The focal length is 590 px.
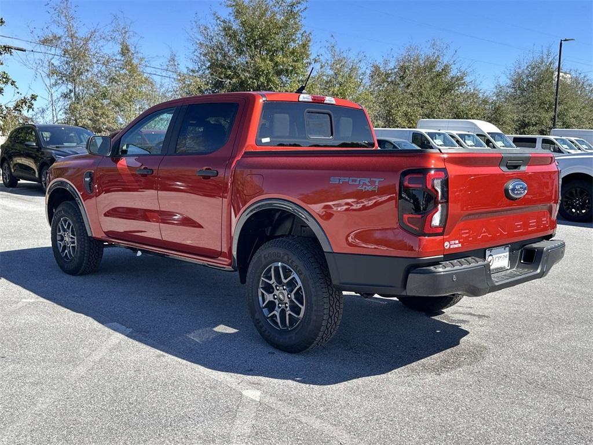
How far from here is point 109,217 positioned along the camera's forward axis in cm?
586

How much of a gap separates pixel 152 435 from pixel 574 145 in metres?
21.6

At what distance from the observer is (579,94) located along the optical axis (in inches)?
1617

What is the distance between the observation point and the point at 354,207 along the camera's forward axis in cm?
371

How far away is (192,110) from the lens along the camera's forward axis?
5.18 metres

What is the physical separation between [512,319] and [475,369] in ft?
4.42

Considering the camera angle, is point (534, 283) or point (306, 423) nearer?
point (306, 423)

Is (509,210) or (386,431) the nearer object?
(386,431)

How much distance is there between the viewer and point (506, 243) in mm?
4016

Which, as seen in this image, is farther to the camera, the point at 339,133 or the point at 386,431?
the point at 339,133

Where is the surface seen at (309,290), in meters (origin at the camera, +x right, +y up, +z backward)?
(0.09, -0.46, -3.97)

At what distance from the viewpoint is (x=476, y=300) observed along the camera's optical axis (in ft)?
18.8

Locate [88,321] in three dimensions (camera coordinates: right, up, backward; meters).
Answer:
(-1.72, -0.81, -4.85)

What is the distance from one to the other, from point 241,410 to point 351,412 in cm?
62

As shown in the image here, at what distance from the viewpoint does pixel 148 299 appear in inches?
219

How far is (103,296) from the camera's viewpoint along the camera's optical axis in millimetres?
5594

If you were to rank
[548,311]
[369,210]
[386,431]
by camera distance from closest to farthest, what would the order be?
[386,431] < [369,210] < [548,311]

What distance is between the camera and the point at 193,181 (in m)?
4.84

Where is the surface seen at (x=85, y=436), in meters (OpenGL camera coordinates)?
(-1.08, -1.09, -3.00)

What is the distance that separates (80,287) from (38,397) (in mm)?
2612

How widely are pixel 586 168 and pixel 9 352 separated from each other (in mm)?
10924

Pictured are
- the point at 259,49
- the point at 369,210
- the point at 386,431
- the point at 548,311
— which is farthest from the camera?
the point at 259,49

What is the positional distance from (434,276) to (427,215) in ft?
1.19
